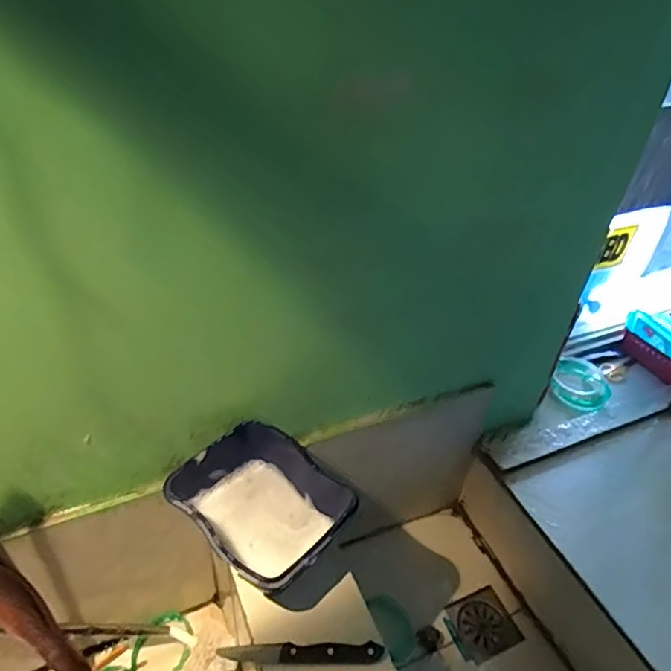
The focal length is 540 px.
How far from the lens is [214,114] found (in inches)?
21.60

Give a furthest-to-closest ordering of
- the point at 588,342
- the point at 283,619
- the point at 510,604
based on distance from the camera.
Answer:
the point at 588,342 > the point at 510,604 > the point at 283,619

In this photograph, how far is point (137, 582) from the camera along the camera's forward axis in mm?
954

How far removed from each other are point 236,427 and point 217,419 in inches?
1.07

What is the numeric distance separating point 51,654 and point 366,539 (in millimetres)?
647

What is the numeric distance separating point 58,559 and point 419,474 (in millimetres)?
609

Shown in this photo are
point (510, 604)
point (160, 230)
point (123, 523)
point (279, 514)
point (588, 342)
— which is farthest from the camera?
point (588, 342)

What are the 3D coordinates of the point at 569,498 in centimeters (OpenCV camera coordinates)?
(42.1, 29.4, 98.0)

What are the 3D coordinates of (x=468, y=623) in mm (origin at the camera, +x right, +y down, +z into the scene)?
(246, 535, 1011)

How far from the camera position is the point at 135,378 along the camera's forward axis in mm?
628

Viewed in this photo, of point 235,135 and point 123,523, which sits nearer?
point 235,135

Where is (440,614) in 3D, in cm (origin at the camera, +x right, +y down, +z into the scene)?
(19.5, 51.6, 100.8)

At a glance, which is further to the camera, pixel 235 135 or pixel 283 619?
pixel 283 619

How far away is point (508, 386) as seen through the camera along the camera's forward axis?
3.253 feet

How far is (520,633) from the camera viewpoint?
39.48 inches

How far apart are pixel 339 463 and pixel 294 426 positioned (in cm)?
12.5

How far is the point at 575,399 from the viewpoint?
116.7cm

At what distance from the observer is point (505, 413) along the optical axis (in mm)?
1074

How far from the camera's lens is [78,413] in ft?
2.053

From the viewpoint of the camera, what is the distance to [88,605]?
2.936ft

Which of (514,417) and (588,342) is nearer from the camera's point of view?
(514,417)

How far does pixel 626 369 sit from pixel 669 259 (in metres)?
0.270

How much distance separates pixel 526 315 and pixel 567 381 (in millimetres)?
394
